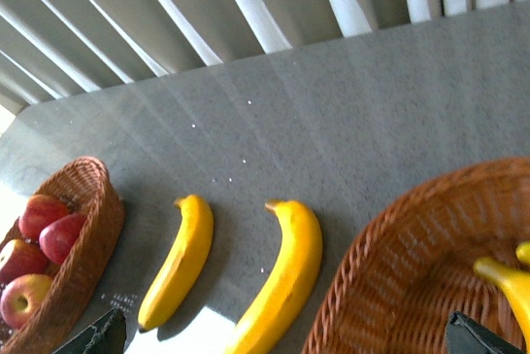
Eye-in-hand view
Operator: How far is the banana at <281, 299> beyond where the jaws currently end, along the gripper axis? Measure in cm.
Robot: 19.9
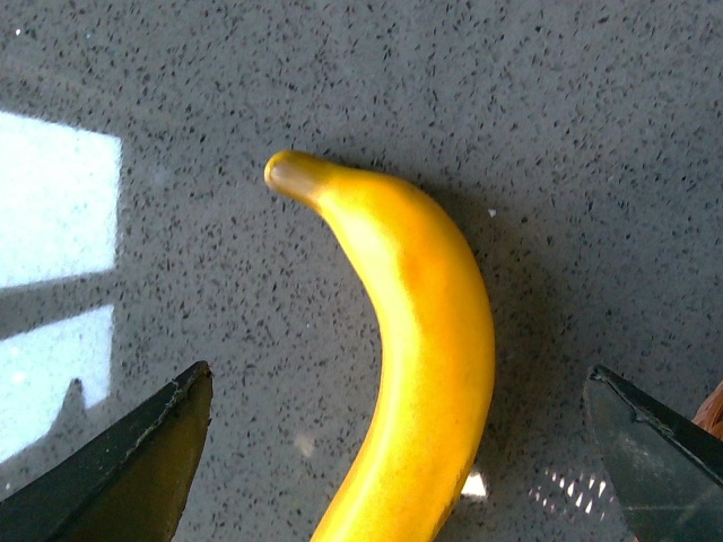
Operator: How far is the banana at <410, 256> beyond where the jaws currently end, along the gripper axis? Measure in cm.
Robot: 5.3
